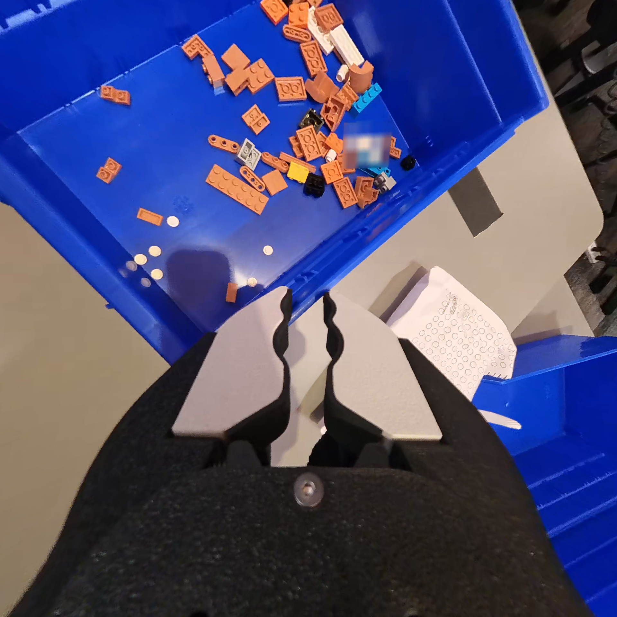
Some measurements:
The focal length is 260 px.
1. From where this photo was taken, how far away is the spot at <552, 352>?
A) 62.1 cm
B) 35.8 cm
B
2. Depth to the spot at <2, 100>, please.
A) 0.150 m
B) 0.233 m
A
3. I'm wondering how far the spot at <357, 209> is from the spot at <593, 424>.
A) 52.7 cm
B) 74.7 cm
A
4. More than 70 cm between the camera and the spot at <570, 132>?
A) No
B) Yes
B
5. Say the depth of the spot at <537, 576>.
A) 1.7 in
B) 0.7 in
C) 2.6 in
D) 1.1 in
A
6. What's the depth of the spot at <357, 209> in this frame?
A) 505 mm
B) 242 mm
B
